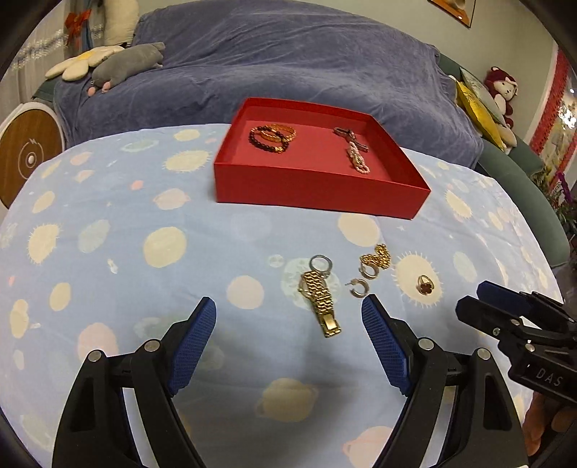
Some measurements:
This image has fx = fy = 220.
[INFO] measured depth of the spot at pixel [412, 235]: 24.2 centimetres
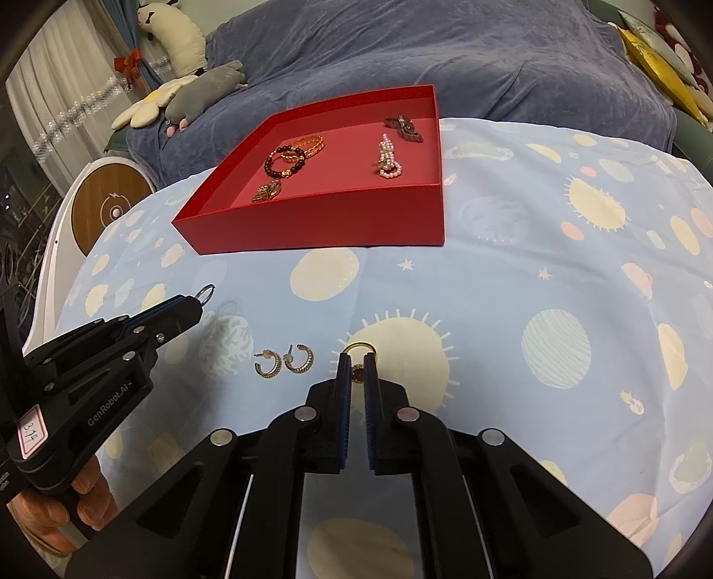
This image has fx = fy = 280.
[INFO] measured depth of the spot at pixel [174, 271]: 24.9 centimetres
